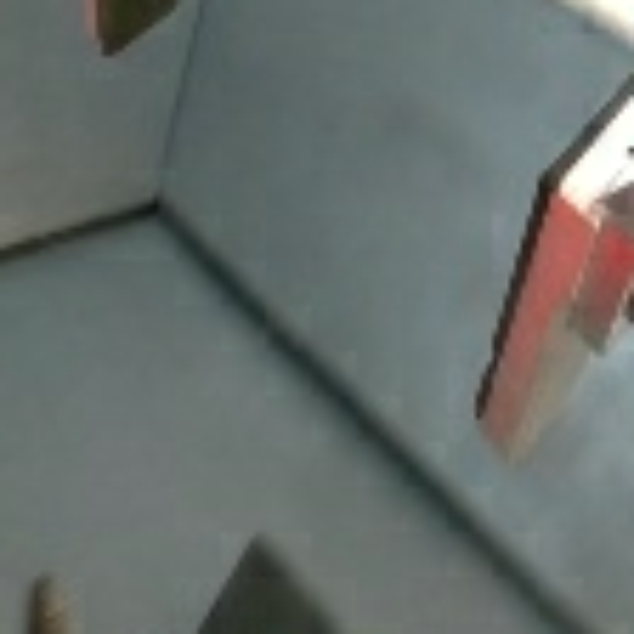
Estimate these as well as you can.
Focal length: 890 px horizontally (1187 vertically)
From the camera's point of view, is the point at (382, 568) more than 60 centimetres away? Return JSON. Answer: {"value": false}
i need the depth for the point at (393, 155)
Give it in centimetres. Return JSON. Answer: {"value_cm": 48.9}
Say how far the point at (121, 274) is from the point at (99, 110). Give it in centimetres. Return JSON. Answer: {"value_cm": 7.5}
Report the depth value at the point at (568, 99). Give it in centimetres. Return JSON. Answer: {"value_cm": 47.1}
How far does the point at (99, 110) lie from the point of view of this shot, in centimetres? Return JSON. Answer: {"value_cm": 50.2}
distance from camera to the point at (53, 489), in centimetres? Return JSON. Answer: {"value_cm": 36.5}
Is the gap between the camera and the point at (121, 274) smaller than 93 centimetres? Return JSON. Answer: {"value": true}
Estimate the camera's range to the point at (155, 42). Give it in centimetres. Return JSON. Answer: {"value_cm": 53.6}
